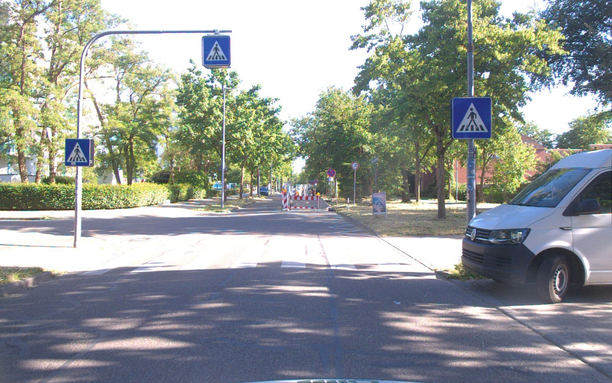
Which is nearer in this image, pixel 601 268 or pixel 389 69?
pixel 601 268

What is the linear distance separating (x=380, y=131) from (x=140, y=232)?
82.4 feet

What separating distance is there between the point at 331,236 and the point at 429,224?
4307 millimetres

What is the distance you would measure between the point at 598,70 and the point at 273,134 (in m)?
40.0

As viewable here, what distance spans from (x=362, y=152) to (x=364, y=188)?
6.18 m

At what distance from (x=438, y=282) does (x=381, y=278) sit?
94 centimetres

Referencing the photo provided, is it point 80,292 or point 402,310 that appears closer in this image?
point 402,310

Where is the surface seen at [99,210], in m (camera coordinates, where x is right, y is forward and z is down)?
(-13.53, 32.91, 1.33)

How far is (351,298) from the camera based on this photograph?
7162mm

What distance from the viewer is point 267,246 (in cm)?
1330

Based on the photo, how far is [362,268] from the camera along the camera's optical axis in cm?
1013

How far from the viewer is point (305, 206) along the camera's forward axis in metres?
36.9

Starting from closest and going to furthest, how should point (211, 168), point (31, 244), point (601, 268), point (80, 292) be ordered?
point (601, 268) < point (80, 292) < point (31, 244) < point (211, 168)

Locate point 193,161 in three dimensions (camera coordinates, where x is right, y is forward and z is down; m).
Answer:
(-14.10, 61.78, -3.00)

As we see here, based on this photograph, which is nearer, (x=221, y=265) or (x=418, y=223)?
(x=221, y=265)

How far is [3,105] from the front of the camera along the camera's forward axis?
3457cm

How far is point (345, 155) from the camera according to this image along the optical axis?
161 ft

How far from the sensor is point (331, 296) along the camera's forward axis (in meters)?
7.28

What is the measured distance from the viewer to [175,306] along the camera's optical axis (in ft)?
21.7

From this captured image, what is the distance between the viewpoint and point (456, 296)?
7.50m

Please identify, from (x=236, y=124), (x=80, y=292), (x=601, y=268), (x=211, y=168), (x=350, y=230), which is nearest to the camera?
(x=601, y=268)

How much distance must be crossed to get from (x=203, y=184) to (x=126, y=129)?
1850cm

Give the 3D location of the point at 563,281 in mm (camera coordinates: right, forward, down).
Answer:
(3465, 7077, 1212)
